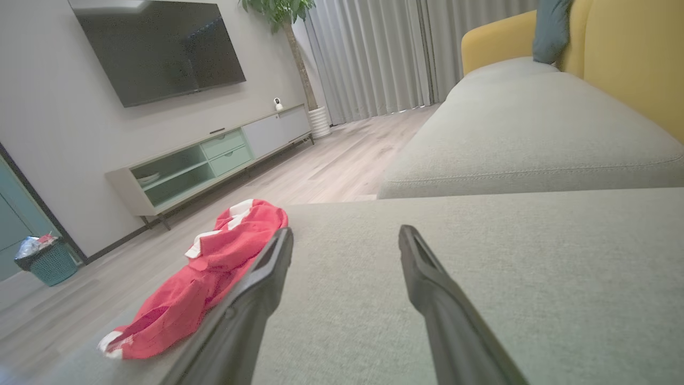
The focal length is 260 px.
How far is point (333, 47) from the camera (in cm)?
363.5
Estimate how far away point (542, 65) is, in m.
1.414
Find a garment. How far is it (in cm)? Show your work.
Pixel: (224, 250)
Opposite edges: (127, 358), (269, 204)
Size in pixels = √((269 - 127)² + (358 - 204)²) = 209 px
Actual size ≈ 25.8 cm
Depth = focal length × actual size / size in pixels = 260 × 25.8 / 209 = 32.1 cm
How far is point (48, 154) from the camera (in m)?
1.555
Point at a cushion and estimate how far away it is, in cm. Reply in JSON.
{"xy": [528, 134], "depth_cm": 52.9}
